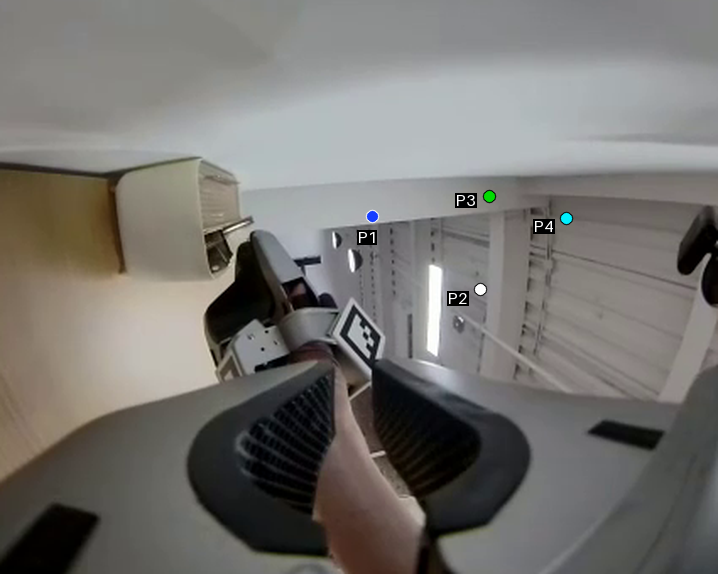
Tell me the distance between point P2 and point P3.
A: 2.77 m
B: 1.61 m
B
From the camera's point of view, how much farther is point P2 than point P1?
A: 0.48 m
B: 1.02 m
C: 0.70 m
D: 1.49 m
D
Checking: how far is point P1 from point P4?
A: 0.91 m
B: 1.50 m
B
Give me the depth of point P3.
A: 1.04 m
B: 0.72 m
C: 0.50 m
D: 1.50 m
D
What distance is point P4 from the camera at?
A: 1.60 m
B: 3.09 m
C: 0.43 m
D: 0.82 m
A
